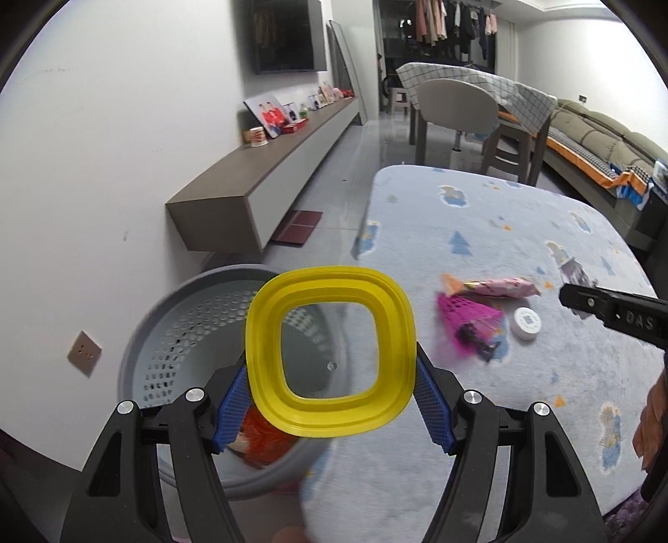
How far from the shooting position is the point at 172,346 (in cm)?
29.4

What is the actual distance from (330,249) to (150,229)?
68.5 cm

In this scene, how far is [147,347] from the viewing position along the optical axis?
0.825ft

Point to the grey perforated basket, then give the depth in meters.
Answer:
[175,334], 0.298 meters

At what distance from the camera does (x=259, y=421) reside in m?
0.352

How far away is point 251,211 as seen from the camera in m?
0.668

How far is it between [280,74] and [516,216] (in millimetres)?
1605

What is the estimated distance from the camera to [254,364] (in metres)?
0.096

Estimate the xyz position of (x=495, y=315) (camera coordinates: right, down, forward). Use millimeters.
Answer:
(150, 33, 204)

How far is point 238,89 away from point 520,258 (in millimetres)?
1261

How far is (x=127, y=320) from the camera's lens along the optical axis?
558 mm

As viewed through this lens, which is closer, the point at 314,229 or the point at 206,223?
the point at 206,223

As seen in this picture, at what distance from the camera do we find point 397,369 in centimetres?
10.6

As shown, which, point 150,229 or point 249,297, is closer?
point 249,297

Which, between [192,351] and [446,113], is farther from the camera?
[446,113]

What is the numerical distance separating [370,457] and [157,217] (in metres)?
0.828

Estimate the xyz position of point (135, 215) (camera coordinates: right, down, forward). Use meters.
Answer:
(-0.578, -0.185, 0.559)

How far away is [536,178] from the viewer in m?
1.073

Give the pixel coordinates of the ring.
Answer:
(330, 355)
